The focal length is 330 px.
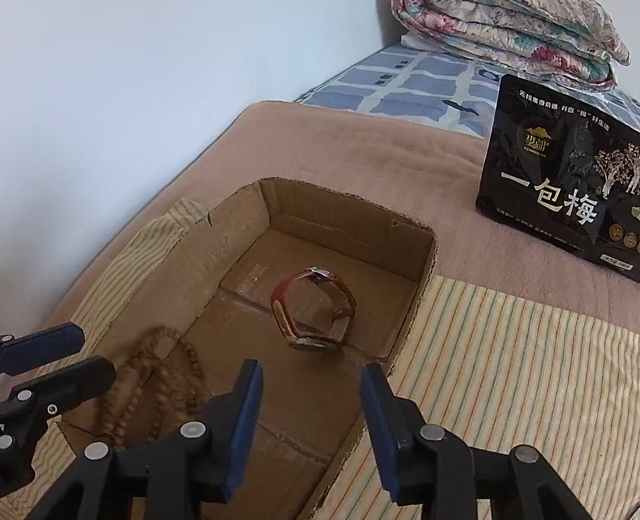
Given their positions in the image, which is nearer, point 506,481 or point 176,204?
point 506,481

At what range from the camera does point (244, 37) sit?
1.450ft

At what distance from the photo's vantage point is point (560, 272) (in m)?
0.258

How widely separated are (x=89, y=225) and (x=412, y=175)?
403 mm

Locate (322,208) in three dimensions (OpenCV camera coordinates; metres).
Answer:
(0.002, -0.043, 0.270)

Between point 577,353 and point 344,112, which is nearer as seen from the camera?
point 577,353

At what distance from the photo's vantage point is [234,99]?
483 mm

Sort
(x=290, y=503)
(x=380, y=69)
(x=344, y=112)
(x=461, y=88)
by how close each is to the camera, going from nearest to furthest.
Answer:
1. (x=290, y=503)
2. (x=344, y=112)
3. (x=461, y=88)
4. (x=380, y=69)

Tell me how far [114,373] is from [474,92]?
2.429 ft

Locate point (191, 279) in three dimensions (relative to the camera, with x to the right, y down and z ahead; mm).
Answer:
(-104, 15, 250)

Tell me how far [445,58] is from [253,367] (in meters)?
0.985

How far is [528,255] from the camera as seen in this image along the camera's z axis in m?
0.276

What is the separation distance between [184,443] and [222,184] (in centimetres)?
36.2

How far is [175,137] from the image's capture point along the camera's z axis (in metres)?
0.413

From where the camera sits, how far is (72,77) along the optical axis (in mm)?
244

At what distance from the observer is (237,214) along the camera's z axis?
0.905 ft

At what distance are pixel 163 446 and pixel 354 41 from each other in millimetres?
937

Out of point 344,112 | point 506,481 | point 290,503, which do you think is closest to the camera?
point 506,481

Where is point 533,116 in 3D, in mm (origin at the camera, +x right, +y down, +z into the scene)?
(198, -136, 234)

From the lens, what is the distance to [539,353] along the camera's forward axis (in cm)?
21.0

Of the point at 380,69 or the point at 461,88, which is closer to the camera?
the point at 461,88

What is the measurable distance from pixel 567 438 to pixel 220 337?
0.284 meters

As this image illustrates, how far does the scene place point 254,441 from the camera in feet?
0.624
